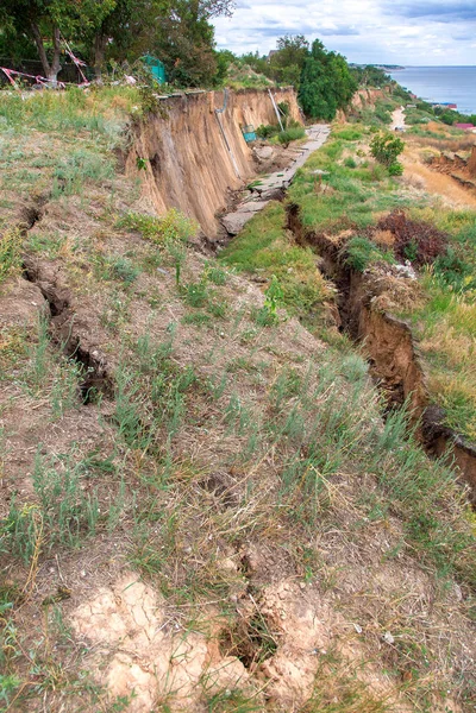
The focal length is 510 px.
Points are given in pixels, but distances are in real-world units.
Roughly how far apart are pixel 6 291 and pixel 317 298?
634 cm

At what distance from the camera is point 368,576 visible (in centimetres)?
323

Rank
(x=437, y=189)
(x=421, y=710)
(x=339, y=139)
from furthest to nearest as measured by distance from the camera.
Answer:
(x=339, y=139) > (x=437, y=189) > (x=421, y=710)

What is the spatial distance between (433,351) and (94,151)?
598 centimetres

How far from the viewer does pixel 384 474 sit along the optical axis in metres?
3.90

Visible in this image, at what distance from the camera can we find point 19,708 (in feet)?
6.63

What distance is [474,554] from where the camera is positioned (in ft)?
12.0

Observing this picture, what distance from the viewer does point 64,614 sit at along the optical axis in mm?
2361

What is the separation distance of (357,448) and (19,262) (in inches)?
133

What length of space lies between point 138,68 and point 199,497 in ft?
45.5

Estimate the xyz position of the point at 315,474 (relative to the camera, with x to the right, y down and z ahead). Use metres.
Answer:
(0.55, 0.84, 3.63)

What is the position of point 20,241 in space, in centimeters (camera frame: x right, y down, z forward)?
(-208, -110, 489)

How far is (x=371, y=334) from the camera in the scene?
29.6 ft

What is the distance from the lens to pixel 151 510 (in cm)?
295

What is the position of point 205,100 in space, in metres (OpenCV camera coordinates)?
(-1.16, -9.12, 18.17)

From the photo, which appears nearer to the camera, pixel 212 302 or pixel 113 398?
pixel 113 398

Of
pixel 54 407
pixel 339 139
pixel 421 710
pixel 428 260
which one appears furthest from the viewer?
pixel 339 139

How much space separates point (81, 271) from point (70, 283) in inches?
9.7

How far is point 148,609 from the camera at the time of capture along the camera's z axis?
8.31 ft

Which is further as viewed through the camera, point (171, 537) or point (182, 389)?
point (182, 389)

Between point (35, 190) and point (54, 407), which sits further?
point (35, 190)

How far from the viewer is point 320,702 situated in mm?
2463

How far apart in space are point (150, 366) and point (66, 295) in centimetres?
120
